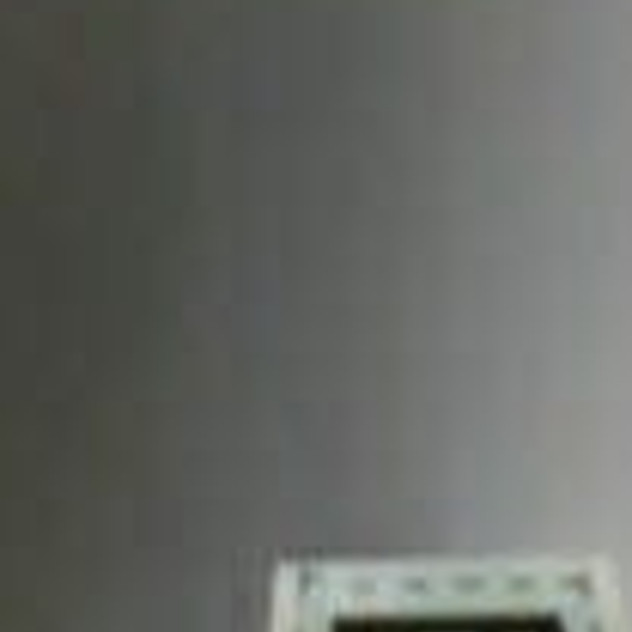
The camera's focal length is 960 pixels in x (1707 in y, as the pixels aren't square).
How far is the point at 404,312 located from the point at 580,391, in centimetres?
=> 3.4
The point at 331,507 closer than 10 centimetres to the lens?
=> No.
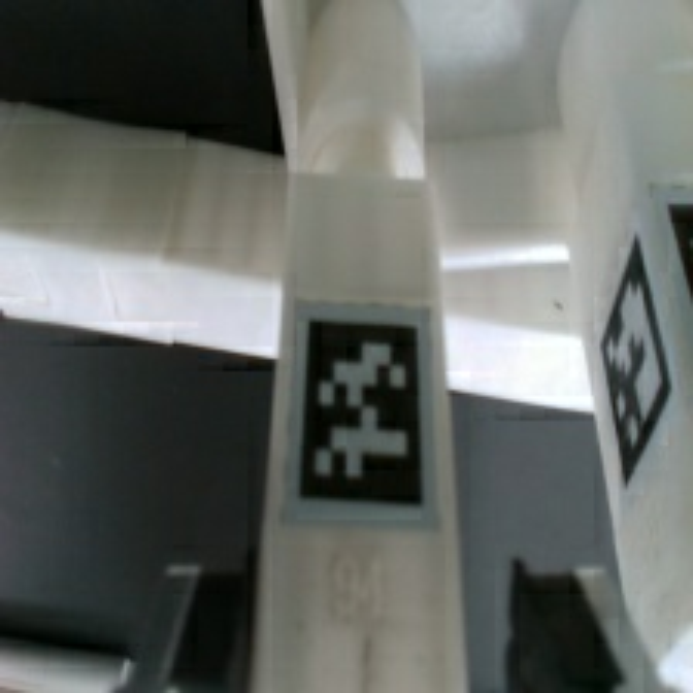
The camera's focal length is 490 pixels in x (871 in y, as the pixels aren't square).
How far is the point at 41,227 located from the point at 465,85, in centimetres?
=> 11.7
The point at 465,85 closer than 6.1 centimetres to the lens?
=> No.
